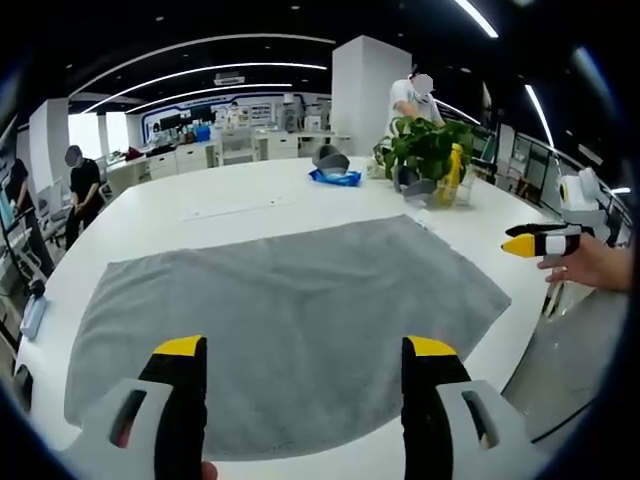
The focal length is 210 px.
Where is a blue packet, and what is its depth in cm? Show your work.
Location: (350, 179)
Edges: (310, 176), (360, 179)
Apparent size = √((360 - 310)² + (179 - 176)²) = 50 px
Actual size ≈ 17.2 cm
Distance = focal length × actual size / apparent size = 210 × 17.2 / 50 = 72.2 cm
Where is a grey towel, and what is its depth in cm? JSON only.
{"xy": [305, 315], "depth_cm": 24.5}
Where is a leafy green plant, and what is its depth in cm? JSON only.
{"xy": [418, 145], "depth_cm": 57.0}
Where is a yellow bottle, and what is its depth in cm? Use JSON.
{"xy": [450, 182], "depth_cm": 54.7}
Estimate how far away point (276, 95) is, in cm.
498.9
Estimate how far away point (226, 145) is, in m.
2.332
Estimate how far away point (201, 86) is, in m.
4.198
